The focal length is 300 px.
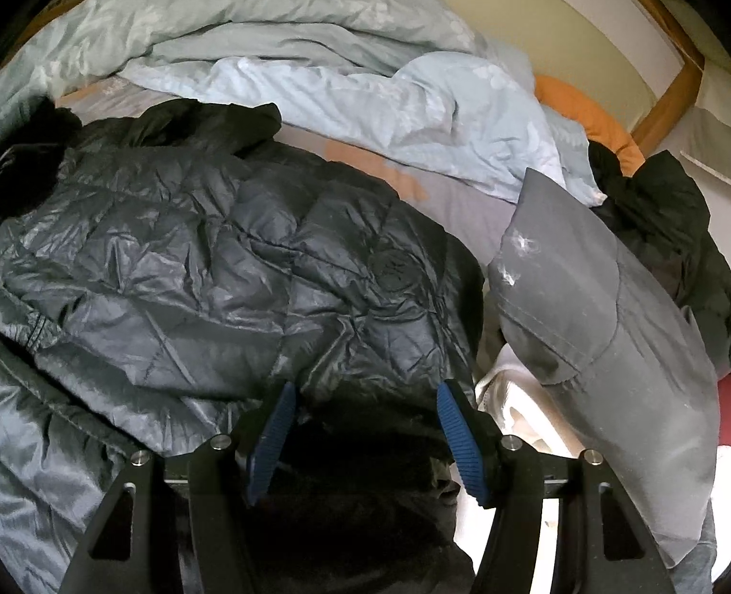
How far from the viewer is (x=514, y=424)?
5.85 inches

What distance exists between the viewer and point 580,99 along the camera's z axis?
502mm

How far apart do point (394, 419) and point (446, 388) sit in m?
0.043

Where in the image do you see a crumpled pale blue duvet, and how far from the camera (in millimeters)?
(349, 95), 306 millimeters

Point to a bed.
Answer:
(464, 201)

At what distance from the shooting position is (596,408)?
0.096m

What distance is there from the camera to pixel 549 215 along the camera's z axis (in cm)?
12.7

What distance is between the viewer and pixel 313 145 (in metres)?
0.307

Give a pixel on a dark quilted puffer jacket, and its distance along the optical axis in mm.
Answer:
[214, 253], 147 mm

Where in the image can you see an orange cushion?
(588, 114)

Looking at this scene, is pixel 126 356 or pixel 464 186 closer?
pixel 126 356

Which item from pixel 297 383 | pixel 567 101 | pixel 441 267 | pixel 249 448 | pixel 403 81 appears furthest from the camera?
pixel 567 101

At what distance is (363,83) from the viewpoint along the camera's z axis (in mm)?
309

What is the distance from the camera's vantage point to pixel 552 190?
5.57 inches

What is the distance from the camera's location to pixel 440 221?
0.309m

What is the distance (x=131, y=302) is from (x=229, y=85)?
0.350m

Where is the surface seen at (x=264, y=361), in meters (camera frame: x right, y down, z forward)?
(-0.050, 0.031, 0.137)

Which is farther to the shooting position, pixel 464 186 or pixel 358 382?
pixel 464 186

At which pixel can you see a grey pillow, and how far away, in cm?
(603, 349), 9.8 cm

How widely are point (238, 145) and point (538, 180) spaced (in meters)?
0.221

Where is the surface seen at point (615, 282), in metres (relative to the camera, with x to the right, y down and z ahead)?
(0.136, -0.009, 0.118)

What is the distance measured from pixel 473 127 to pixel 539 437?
0.419 m
